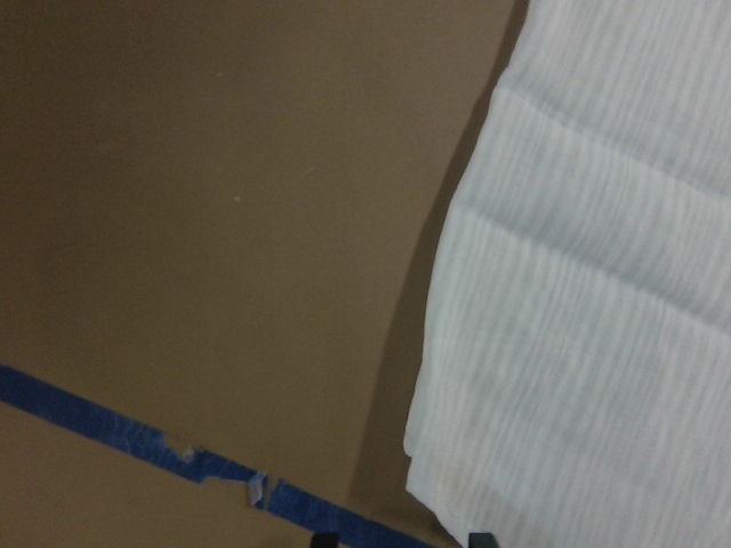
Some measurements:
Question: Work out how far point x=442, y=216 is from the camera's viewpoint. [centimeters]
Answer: 18.0 centimeters

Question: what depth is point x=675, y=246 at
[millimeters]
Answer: 187 millimeters

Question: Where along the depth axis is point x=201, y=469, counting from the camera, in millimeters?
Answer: 165 millimeters

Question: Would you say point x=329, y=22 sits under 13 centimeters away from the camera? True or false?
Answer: false

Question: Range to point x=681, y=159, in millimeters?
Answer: 189 millimeters

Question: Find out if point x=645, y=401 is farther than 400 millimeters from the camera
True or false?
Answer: false

